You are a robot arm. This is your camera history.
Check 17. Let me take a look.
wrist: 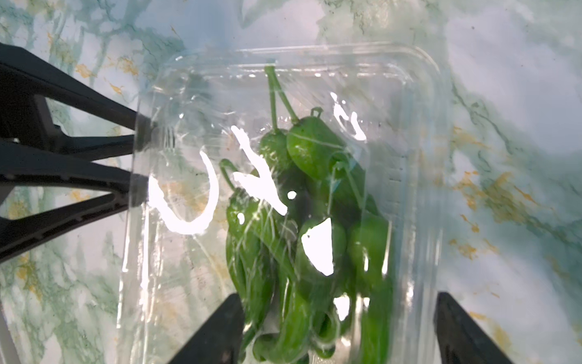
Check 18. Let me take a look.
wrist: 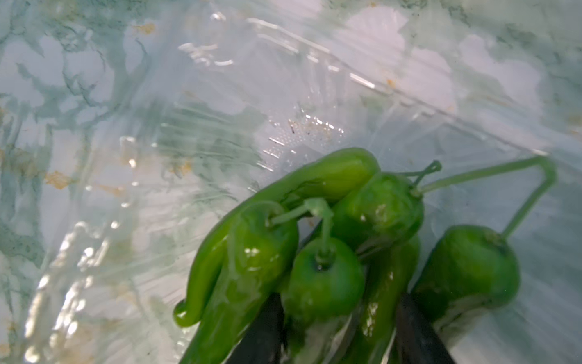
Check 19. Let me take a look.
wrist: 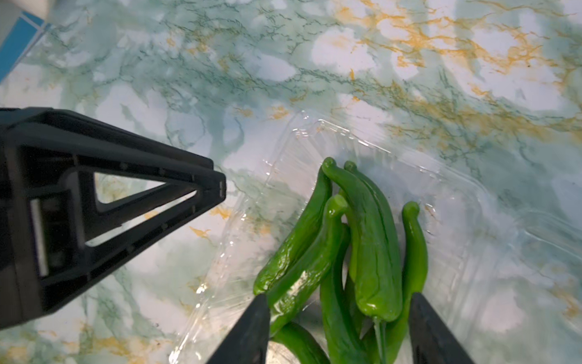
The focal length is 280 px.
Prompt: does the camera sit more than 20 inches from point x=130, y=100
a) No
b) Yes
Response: a) No

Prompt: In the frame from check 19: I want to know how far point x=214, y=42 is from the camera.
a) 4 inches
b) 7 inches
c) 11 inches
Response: c) 11 inches

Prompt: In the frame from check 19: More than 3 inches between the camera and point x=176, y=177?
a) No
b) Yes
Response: b) Yes

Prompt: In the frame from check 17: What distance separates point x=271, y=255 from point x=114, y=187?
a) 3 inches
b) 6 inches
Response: a) 3 inches

